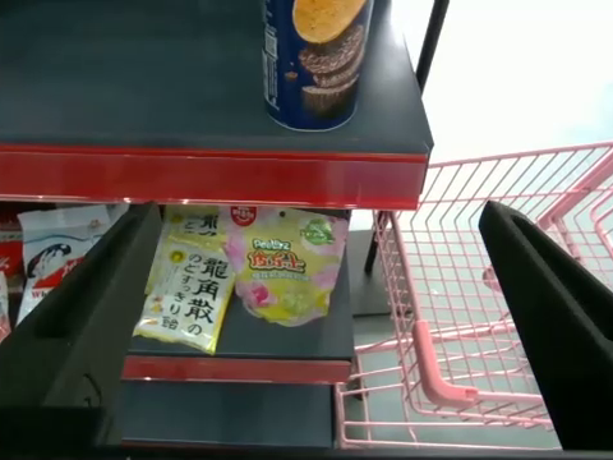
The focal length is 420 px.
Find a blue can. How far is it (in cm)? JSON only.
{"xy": [317, 30], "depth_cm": 22.2}
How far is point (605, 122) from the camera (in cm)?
193.1
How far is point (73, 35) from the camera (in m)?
0.37
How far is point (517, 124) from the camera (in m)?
1.90
